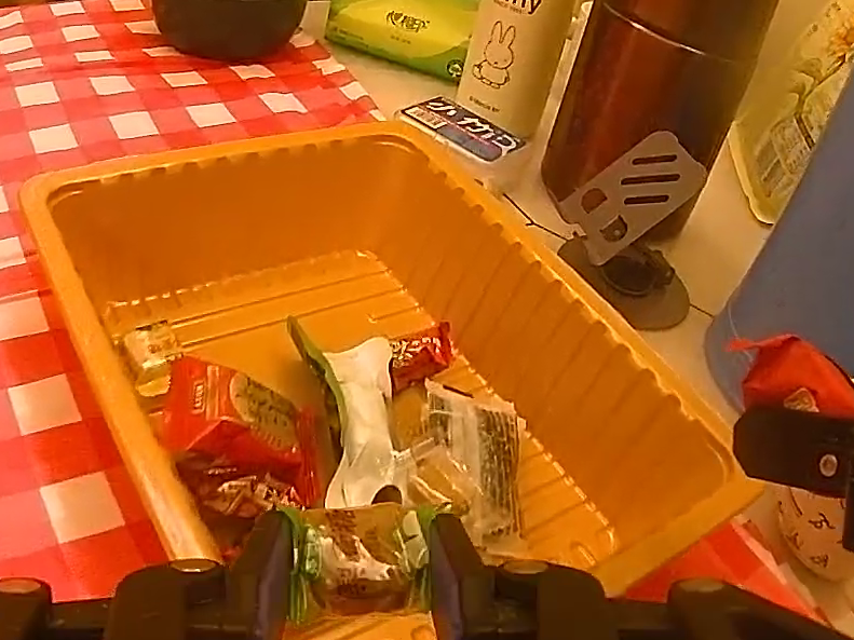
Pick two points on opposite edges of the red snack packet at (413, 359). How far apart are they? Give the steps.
Actual size: about 3.1 cm
Edges: (390, 368), (453, 345)
Size in pixels = sqrt((453 - 390)^2 + (368 - 345)^2) = 67 px
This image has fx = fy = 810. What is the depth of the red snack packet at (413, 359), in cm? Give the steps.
Depth = focal length * actual size / size in pixels = 810 * 3.1 / 67 = 37.5 cm
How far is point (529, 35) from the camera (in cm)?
52.7
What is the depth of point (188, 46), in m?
0.584
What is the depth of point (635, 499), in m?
0.323
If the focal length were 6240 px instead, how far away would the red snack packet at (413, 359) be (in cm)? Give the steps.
Depth = focal length * actual size / size in pixels = 6240 * 3.1 / 67 = 288.7 cm
